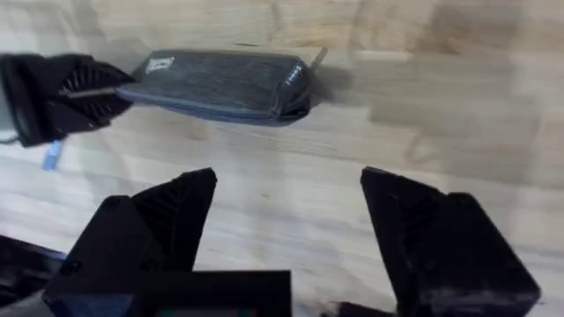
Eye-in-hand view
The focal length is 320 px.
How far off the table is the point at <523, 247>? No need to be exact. 0 millimetres.
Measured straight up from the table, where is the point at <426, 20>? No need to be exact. 0 millimetres.
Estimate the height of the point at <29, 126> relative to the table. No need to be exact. 145 millimetres.
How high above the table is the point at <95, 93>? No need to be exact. 93 millimetres.
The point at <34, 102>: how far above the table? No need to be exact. 133 millimetres.
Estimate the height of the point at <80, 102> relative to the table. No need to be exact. 104 millimetres.
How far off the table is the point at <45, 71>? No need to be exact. 115 millimetres.
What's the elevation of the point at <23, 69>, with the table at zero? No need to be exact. 125 millimetres.
